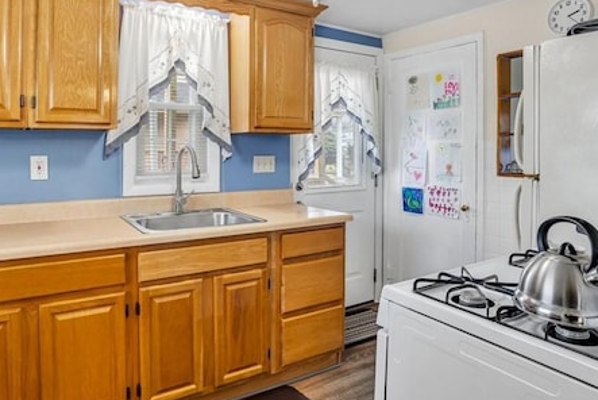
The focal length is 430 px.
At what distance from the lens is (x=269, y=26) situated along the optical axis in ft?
8.25

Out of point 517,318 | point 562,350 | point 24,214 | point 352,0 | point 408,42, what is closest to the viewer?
point 562,350

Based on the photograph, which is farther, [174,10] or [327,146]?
[327,146]

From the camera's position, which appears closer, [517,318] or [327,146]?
[517,318]

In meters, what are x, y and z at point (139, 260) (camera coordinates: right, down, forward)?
(-0.70, 0.26, 1.88)

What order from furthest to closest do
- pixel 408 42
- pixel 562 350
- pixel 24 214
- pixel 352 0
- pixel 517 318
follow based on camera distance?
pixel 408 42
pixel 352 0
pixel 24 214
pixel 517 318
pixel 562 350

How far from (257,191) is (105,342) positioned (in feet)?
4.51

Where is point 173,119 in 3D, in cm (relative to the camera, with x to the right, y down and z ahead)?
(-78, -50, 261)

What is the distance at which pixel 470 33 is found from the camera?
291 centimetres

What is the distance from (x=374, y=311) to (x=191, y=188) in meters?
1.79

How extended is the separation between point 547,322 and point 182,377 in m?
1.62

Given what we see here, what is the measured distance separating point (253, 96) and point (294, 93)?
30 cm

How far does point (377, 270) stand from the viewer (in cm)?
368

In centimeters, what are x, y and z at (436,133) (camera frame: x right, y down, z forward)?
(102, -50, 317)

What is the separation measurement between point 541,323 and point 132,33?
2.30 m

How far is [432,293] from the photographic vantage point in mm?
1255

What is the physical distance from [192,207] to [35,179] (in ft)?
2.81

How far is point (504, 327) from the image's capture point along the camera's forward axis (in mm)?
1019

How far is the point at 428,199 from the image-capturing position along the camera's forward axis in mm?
3279

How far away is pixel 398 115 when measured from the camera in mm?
3436

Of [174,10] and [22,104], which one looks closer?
[22,104]

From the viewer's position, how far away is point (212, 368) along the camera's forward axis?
2139mm

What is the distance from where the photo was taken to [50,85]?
6.33ft
